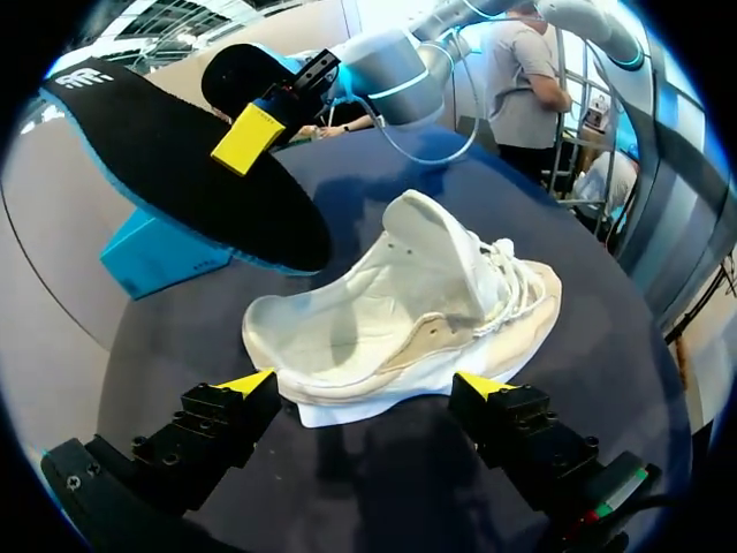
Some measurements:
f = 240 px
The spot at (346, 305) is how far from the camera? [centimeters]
19.3 centimeters
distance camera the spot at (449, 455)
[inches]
6.2 inches
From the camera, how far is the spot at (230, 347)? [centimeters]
26.1 centimeters
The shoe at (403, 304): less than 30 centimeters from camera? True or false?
True
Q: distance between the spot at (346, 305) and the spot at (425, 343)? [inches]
3.3 inches
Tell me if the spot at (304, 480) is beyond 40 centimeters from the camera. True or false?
False
